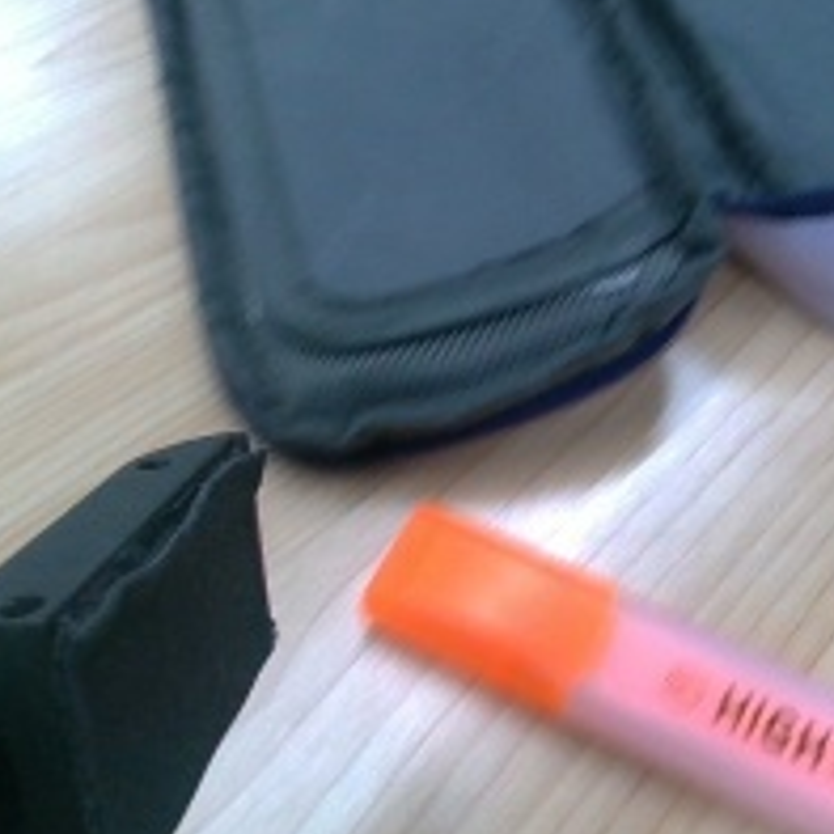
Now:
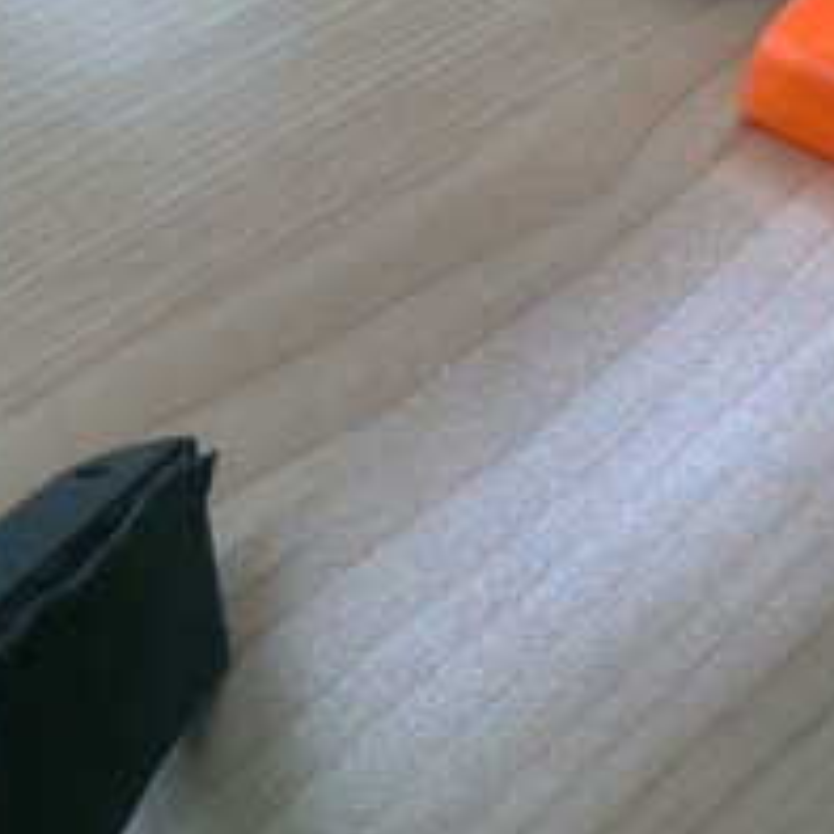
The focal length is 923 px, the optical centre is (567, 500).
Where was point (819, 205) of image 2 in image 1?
[429, 694]
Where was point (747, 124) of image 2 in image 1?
[371, 634]
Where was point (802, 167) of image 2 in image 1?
[418, 659]
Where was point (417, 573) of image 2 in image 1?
out of view
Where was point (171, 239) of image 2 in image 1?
out of view
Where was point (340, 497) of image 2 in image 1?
out of view
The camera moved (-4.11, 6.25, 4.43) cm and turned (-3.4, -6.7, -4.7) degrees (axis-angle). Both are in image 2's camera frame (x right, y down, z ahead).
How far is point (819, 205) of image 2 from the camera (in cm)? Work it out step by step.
Same point in image 1: (429, 694)
Lens distortion: small
With the camera's turn undone = (429, 694) rotated by (3.4, 6.7, 4.7) degrees = (526, 628)
Disparity in y = 628 - 205 = 423 px
Pixels from centre = 628 - 500 = 128 px
Depth = (focal length * move down - pixels from centre * move ahead) / disparity = (923 * 6.25 - 128 * 4.43) / 423 = (5768.75 - 567.04) / 423 = 5201.71 / 423 = 12.3 cm
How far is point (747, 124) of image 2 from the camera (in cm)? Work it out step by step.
Same point in image 1: (371, 634)
Lens distortion: small
With the camera's turn undone = (371, 634) rotated by (3.4, 6.7, 4.7) degrees = (475, 565)
Disparity in y = 565 - 124 = 441 px
Pixels from centre = 565 - 500 = 65 px
Depth = (focal length * move down - pixels from centre * move ahead) / disparity = (923 * 6.25 - 65 * 4.43) / 441 = (5768.75 - 287.95) / 441 = 5480.8 / 441 = 12.4 cm
